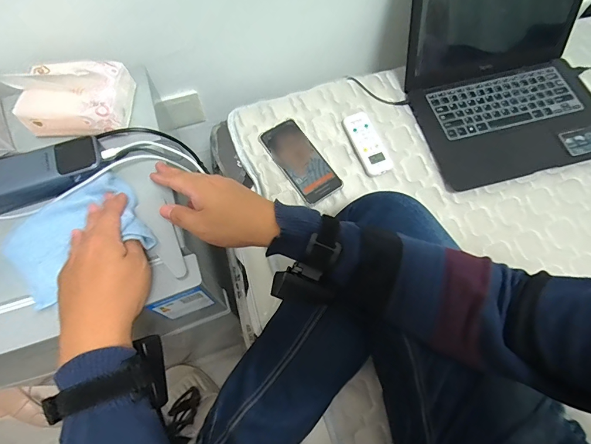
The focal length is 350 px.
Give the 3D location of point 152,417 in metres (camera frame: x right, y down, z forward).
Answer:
(-0.123, 0.169, 0.304)

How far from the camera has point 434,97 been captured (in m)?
0.691

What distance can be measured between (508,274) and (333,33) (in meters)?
0.634

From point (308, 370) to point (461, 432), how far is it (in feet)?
0.622

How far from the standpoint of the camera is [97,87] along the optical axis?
18.28 inches

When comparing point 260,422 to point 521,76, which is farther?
point 521,76

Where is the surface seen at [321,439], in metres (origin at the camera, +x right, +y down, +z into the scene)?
(0.038, 0.315, 0.511)

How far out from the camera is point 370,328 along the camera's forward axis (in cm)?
43.1

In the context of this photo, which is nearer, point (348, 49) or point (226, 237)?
point (226, 237)

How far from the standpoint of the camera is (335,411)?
521 millimetres

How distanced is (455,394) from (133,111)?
566mm

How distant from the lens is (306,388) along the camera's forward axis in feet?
1.551

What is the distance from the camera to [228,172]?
2.078 ft

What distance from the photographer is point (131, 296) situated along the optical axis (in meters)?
0.338

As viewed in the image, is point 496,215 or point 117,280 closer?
point 117,280

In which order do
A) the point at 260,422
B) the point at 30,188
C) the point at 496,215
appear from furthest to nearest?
the point at 496,215
the point at 260,422
the point at 30,188

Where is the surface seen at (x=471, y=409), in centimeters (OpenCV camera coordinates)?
(20.1, 21.4, 40.4)

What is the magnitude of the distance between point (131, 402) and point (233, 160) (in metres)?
0.433

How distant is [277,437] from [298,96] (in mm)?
581

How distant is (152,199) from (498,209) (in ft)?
1.873

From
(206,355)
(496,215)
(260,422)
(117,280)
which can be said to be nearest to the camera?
(117,280)

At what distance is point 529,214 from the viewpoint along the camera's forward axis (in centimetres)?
62.2

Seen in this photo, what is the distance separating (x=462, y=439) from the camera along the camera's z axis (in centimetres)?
40.4
